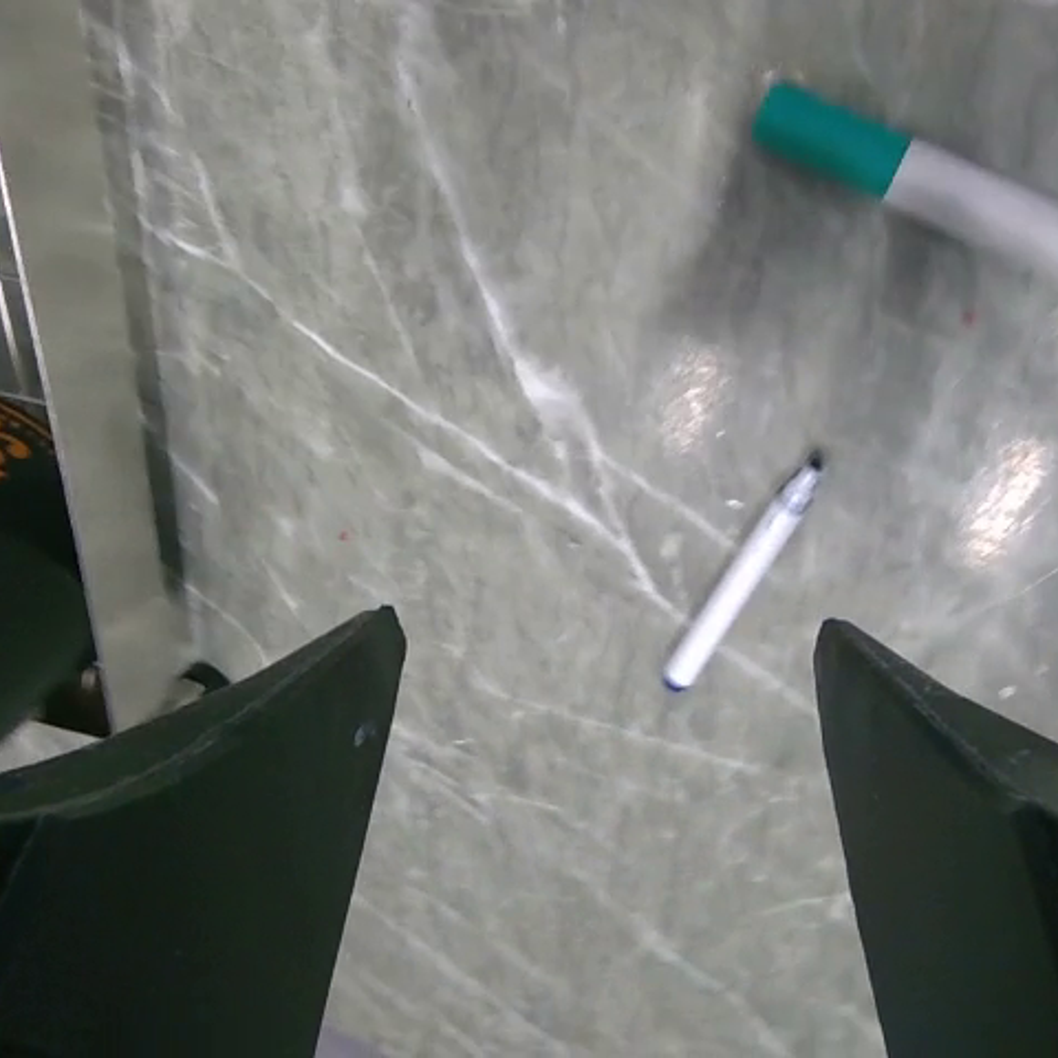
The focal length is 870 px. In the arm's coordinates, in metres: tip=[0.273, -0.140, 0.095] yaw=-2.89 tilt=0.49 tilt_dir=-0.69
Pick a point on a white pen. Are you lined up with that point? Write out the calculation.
White pen: pixel (790, 505)
Going straight down, the gripper lands at: (724, 454)
Offset right in the picture ≈ 0.019 m
Offset up in the picture ≈ -0.010 m
Picture right, in the arm's axes = (cos(yaw), sin(yaw)) = (cos(-2.89), sin(-2.89)) = (-0.969, -0.249)
Picture up, in the arm's axes = (-sin(yaw), cos(yaw)) = (0.249, -0.969)
Move = offset right · picture right + offset up · picture up = 0.019 · (-0.969, -0.249) + (-0.010) · (0.249, -0.969) = (-0.021, 0.005) m
Goal = tip + move = (0.273, -0.140) + (-0.021, 0.005) = (0.252, -0.135) m
Distance to move = √((-0.021)² + 0.005²) = 0.022 m
Lined up (within 0.02 m)? 0.022 ≥ 0.02, so no
